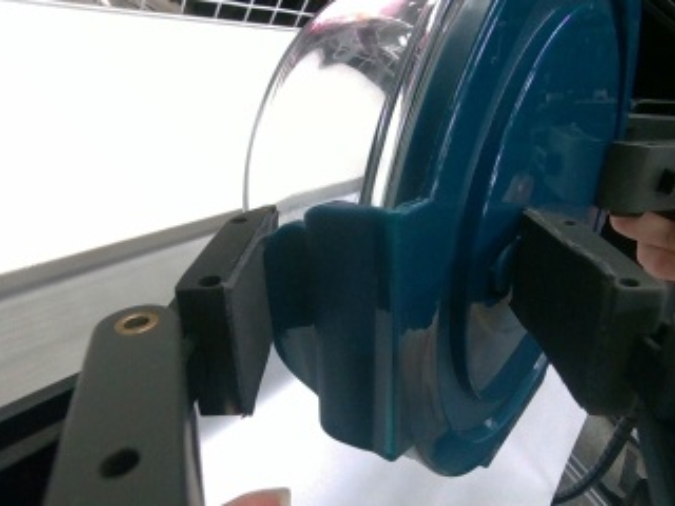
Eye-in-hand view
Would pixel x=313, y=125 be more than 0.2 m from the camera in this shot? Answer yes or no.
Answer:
no
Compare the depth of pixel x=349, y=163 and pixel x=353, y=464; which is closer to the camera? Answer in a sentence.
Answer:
Comparing pixel x=349, y=163 with pixel x=353, y=464, the nearer to the camera is pixel x=349, y=163.
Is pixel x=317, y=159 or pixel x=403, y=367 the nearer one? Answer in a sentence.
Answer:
Weighing pixel x=317, y=159 against pixel x=403, y=367 for camera distance, the nearer is pixel x=403, y=367.
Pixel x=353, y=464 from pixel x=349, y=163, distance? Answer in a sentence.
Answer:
The actual distance between pixel x=353, y=464 and pixel x=349, y=163 is close to 0.338 m.
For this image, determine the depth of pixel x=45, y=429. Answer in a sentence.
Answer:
The estimated depth of pixel x=45, y=429 from the camera is 0.071 m.
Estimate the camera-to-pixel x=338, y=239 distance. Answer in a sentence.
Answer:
The z-distance from the camera to pixel x=338, y=239 is 0.087 m.
